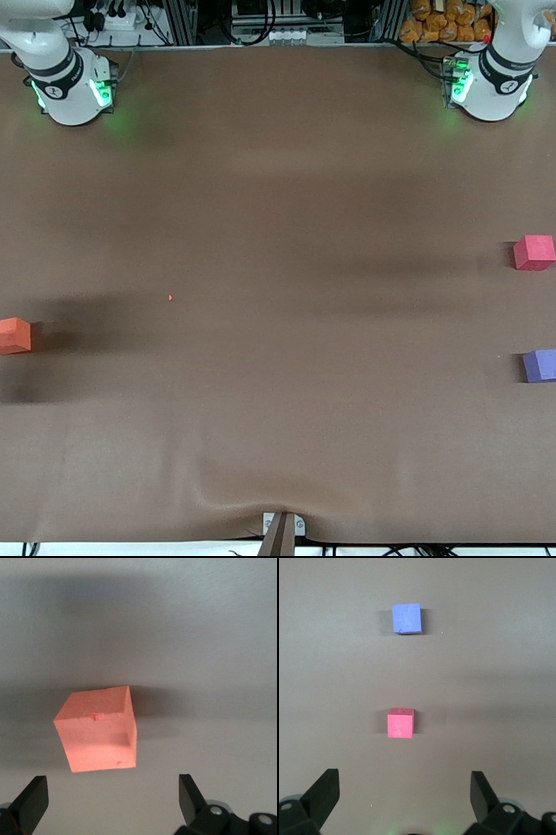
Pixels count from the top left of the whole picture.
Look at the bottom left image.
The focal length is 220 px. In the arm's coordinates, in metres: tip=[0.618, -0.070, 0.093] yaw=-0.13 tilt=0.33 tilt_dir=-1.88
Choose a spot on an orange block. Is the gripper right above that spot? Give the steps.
Orange block: pixel (97, 730)
Where the gripper would land: (118, 742)
Gap right in the image ≈ -0.019 m
Gap up in the image ≈ 0.013 m
Image right, in the arm's axes = (cos(yaw), sin(yaw)) = (cos(-0.13), sin(-0.13)) = (0.992, -0.130)
Image up, in the arm's axes = (-sin(yaw), cos(yaw)) = (0.130, 0.992)
Move = gap right × image right + gap up × image up = -0.019 × (0.992, -0.130) + 0.013 × (0.130, 0.992) = (-0.017, 0.015) m
Goal = tip + move = (0.618, -0.070) + (-0.017, 0.015) = (0.601, -0.055) m
Distance to move = √((-0.017)² + 0.015²) = 0.023 m
Lined up (within 0.02 m)? 0.023 ≥ 0.02, so no
